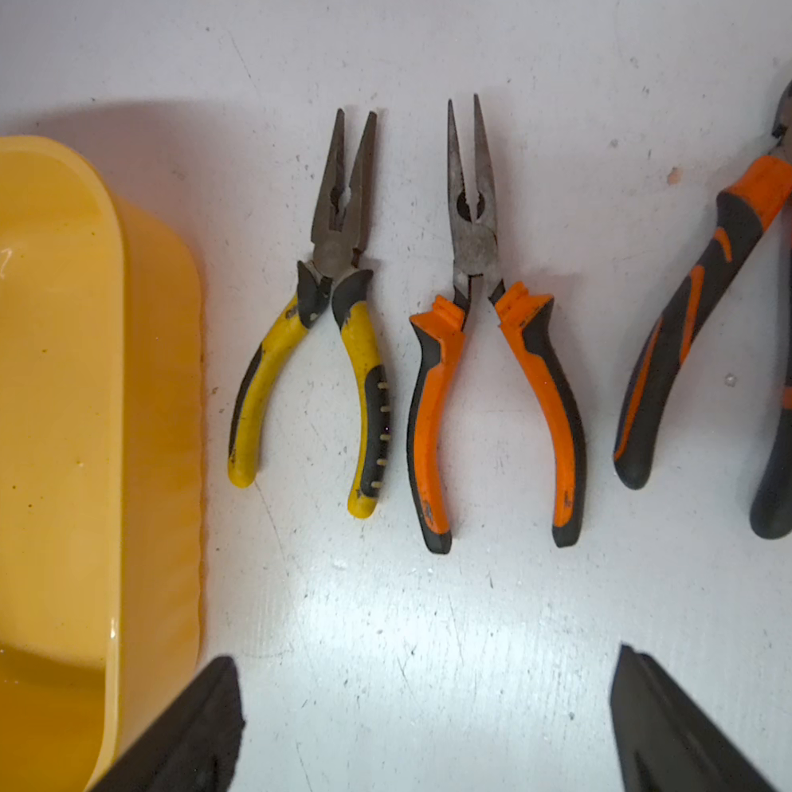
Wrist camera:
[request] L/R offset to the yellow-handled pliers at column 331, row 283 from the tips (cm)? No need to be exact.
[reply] left by 5 cm
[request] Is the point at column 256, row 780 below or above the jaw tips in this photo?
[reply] below
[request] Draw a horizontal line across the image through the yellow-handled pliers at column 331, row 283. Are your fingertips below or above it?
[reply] below
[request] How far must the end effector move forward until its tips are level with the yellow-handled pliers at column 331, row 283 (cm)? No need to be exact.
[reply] 16 cm
